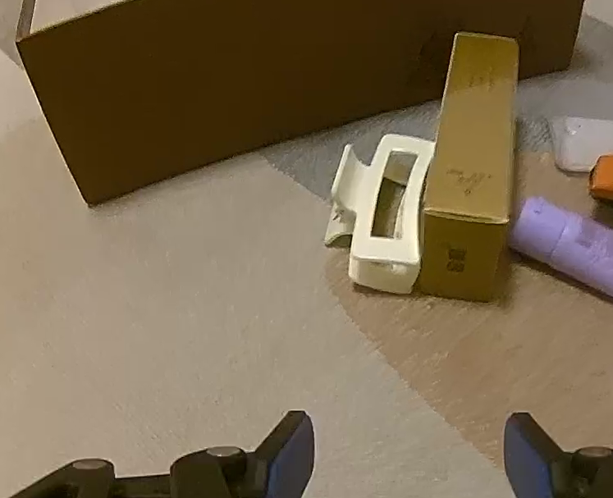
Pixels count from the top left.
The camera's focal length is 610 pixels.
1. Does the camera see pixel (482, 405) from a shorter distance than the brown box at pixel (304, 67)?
Yes
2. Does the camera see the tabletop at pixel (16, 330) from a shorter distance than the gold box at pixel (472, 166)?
No
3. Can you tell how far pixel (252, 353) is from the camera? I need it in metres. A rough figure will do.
0.28 m
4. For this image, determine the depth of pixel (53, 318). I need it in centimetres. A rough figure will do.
31 cm
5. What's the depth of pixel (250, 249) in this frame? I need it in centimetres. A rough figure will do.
32 cm
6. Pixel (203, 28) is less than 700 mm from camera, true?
Yes
